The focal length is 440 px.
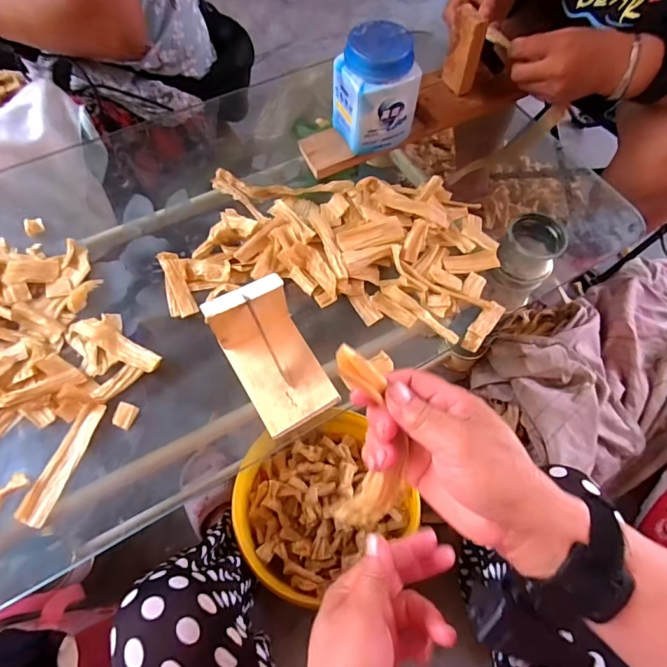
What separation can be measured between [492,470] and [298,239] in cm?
34.0

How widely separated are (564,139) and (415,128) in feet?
3.00

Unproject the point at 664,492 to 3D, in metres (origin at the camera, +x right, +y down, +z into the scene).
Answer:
(0.584, 0.281, 0.769)

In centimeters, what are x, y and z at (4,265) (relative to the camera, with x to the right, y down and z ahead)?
(-36.7, -7.6, 48.8)

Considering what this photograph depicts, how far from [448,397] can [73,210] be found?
0.64 meters

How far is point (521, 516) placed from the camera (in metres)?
0.24

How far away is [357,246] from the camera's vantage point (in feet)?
1.63

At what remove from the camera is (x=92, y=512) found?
2.321ft

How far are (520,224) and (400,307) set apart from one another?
0.20 metres

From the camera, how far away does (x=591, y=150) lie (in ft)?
4.00

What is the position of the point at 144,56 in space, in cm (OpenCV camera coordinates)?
(-29.3, -43.1, 67.8)

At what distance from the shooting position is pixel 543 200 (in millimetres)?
1103

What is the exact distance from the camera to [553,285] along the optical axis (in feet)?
3.06

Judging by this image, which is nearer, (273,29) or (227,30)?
(227,30)

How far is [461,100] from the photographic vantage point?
574mm

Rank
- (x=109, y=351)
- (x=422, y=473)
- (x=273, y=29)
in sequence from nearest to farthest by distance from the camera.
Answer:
(x=422, y=473)
(x=109, y=351)
(x=273, y=29)

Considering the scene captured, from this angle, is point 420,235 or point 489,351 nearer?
point 420,235

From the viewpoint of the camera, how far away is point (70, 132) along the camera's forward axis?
0.65 metres

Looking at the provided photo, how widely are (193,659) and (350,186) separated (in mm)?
492

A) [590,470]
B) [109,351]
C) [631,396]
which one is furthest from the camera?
[631,396]

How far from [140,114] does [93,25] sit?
0.18 m

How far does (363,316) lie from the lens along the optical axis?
0.48 meters

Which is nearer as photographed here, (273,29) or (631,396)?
(631,396)
